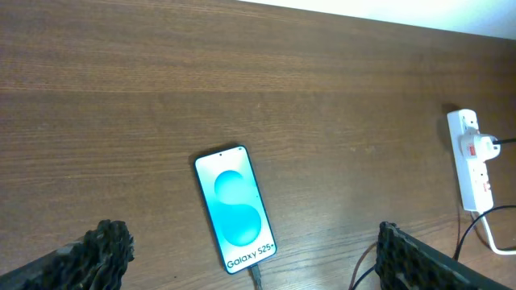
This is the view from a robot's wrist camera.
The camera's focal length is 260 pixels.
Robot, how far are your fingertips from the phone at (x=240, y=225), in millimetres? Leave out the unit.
264
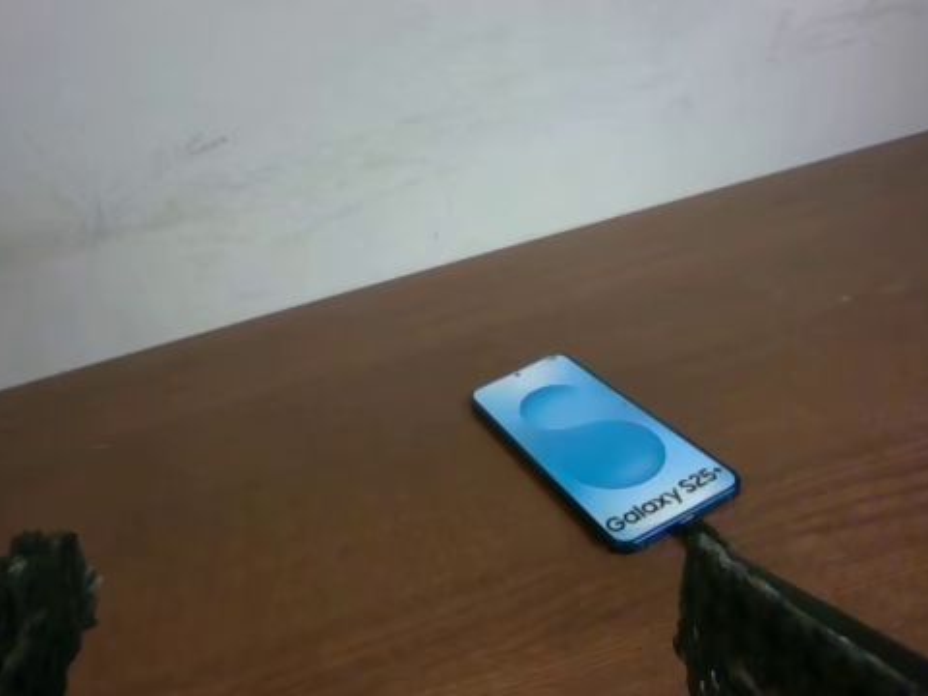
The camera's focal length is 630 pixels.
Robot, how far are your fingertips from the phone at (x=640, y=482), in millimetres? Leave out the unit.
262
